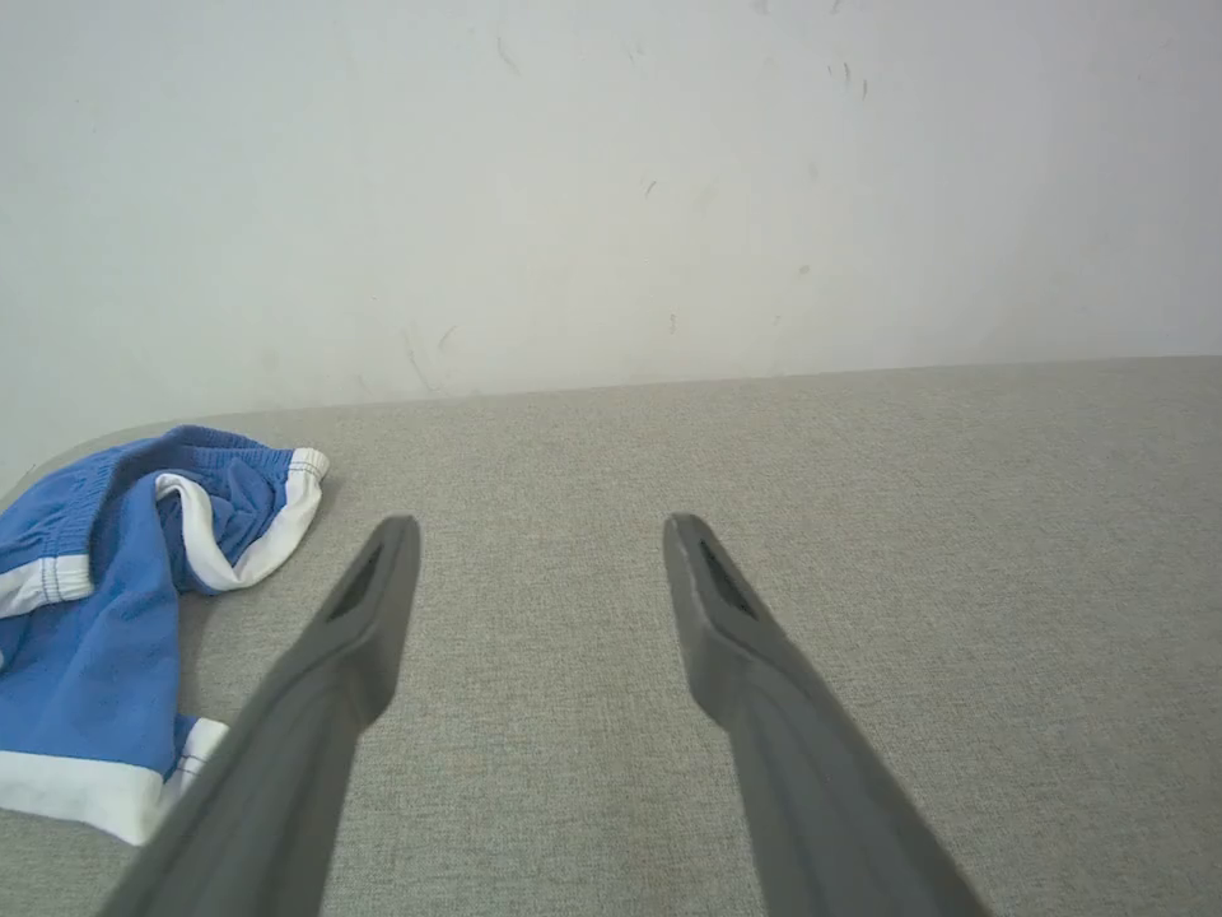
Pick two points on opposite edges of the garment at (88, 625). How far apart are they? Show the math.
Actual size ≈ 18.6 cm
Endpoints: (13, 809), (169, 431)
Size in the image = √((169 - 13)² + (809 - 431)²) = 409 px
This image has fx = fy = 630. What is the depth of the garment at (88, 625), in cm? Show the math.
Depth = focal length × actual size / size in the image = 630 × 18.6 / 409 = 28.7 cm
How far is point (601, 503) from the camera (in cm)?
35.1
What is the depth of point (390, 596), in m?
0.09
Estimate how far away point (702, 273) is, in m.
0.61
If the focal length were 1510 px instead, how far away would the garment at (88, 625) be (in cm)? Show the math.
Depth = focal length × actual size / size in the image = 1510 × 18.6 / 409 = 68.7 cm
